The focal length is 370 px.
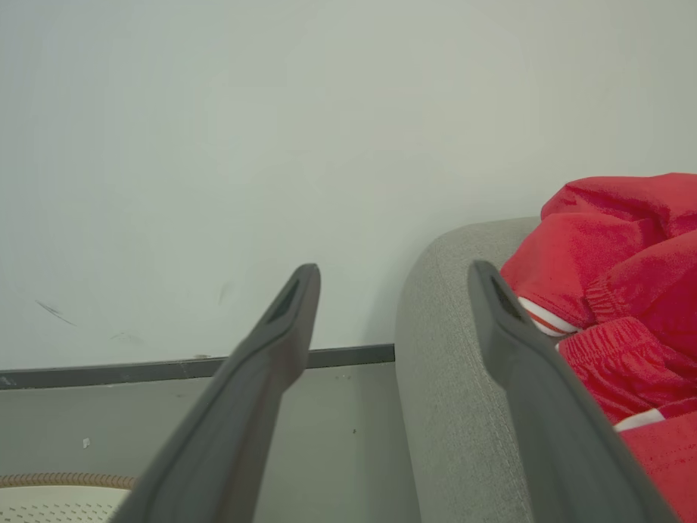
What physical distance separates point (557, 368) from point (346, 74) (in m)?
0.37

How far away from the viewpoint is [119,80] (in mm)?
378

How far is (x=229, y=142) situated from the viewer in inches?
16.49

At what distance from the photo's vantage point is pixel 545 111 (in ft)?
1.31

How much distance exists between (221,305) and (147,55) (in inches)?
12.99

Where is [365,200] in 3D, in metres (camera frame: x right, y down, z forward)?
(0.021, -0.075, 0.466)

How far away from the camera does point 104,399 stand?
0.64 meters

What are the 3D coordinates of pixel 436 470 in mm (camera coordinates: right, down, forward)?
(67, 160, 283)

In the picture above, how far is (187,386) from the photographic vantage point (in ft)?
2.13

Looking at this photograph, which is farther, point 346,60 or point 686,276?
point 346,60

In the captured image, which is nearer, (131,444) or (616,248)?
(616,248)

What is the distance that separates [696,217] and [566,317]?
0.10 meters

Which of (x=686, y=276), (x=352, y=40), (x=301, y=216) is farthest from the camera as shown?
(x=301, y=216)

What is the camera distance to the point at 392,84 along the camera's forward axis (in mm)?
383

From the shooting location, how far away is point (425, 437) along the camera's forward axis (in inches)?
12.44

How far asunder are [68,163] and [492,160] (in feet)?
1.58

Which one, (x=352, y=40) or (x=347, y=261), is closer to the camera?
(x=352, y=40)

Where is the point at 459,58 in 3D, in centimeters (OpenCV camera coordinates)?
(11.2, -20.5, 36.9)

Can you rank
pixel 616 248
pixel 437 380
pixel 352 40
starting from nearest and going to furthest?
pixel 616 248 → pixel 437 380 → pixel 352 40

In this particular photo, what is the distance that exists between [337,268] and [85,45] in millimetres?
359

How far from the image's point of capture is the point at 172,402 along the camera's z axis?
2.046 feet

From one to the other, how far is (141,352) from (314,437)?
12.23 inches

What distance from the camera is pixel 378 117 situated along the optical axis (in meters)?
0.40
